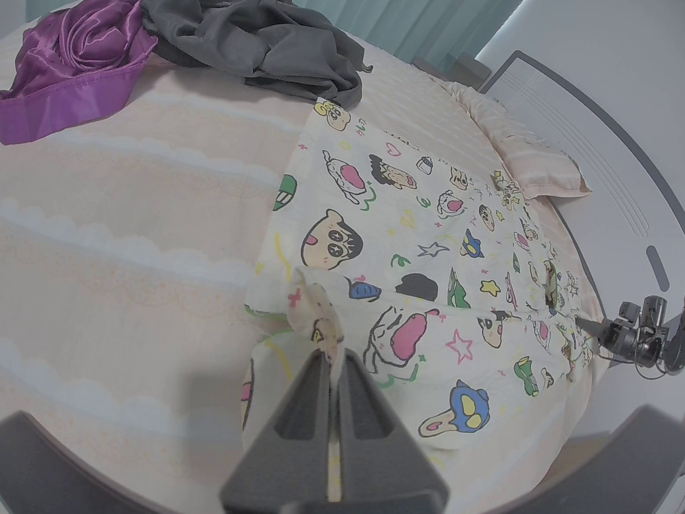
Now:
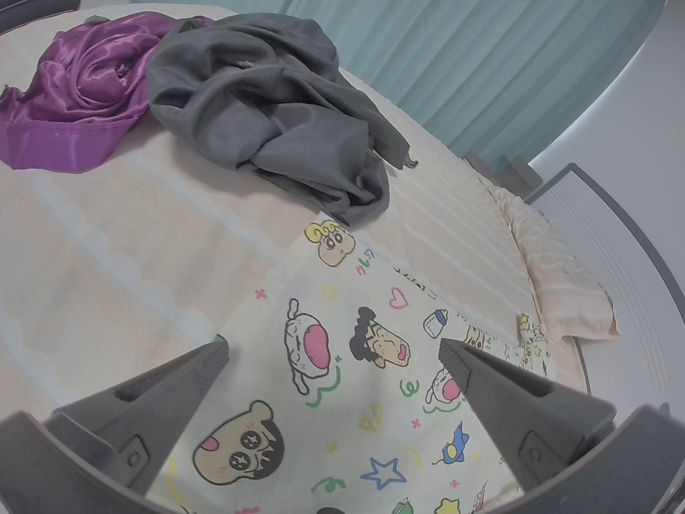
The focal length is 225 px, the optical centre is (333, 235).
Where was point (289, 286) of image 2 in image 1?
[318, 143]
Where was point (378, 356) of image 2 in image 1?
[394, 182]
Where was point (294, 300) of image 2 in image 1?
[325, 151]
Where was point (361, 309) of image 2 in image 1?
[370, 156]
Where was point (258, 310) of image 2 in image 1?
[305, 156]
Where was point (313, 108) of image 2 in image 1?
[290, 26]
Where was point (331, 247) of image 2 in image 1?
[335, 118]
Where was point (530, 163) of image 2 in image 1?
[477, 57]
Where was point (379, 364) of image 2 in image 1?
[397, 186]
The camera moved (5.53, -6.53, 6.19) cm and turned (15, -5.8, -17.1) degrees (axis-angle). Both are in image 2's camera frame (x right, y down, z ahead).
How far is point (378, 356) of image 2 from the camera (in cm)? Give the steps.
Same point in image 1: (394, 182)
Lens distortion: too large to triangulate
Depth ~ 15.9 cm
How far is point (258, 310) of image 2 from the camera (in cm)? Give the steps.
Same point in image 1: (305, 156)
Lens distortion: small
Without the rotation = (305, 156) rotated by (-15, 5.8, 17.1) degrees = (343, 216)
Parallax in y = 216 - 310 = -94 px
Pixels from centre = 216 - 235 = -19 px
Depth = (focal length * move down - pixels from centre * move ahead) / parallax = (225 * (-6.53) - (-19) * 6.19) / (-94) = (-1469.25 - (-117.61)) / (-94) = -1351.64 / (-94) = 14.4 cm
